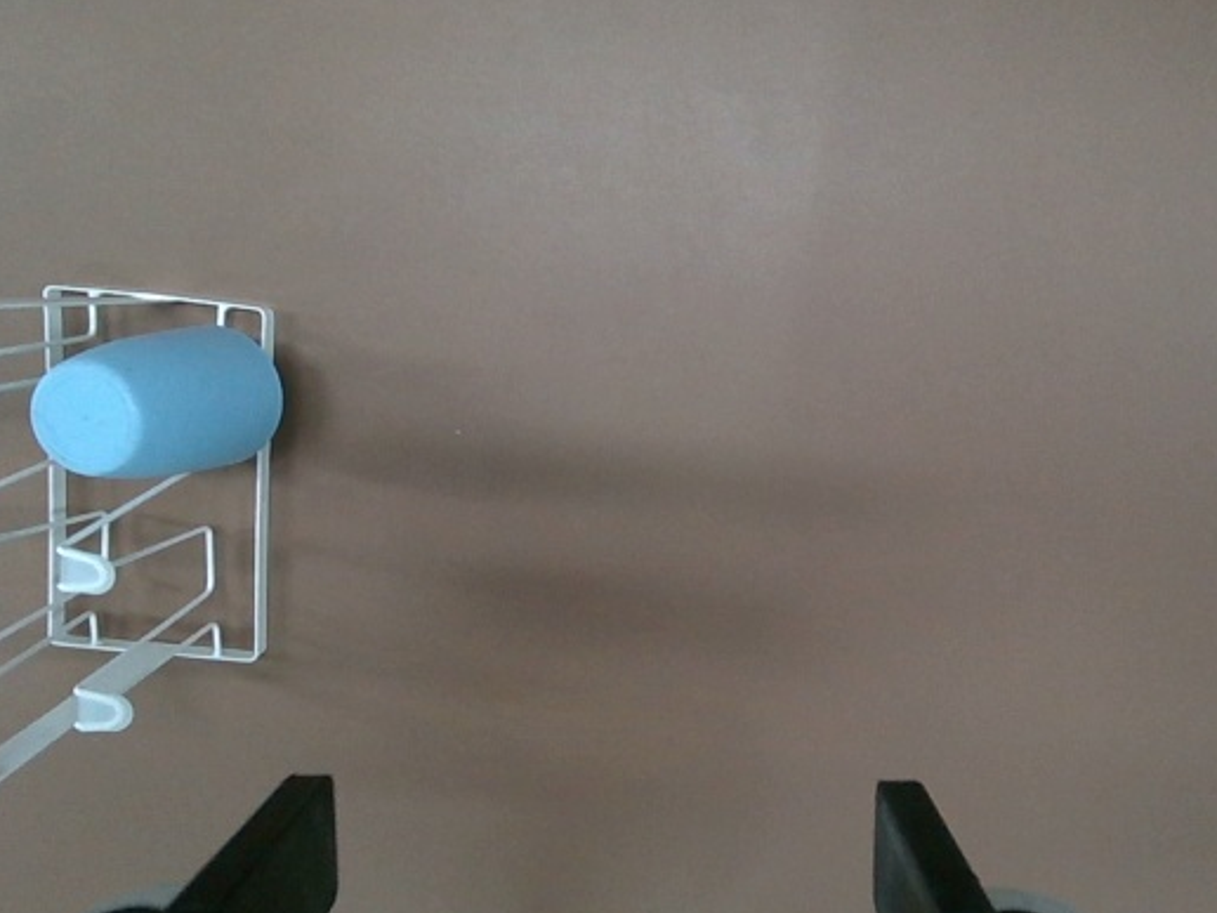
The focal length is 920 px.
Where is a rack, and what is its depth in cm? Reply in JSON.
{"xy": [133, 645], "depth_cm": 55.0}
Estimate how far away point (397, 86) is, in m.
0.52
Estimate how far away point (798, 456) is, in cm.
56.8
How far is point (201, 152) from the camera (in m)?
0.53
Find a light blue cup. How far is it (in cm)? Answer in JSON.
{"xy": [175, 402], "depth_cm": 44.6}
